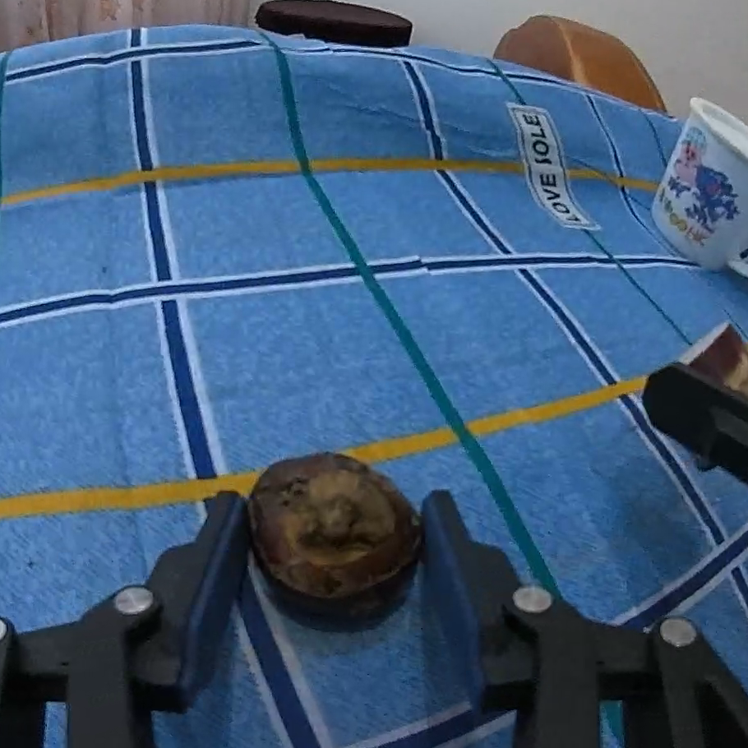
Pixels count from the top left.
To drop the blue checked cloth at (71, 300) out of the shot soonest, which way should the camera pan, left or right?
right
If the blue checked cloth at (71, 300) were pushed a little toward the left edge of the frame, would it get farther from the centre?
yes
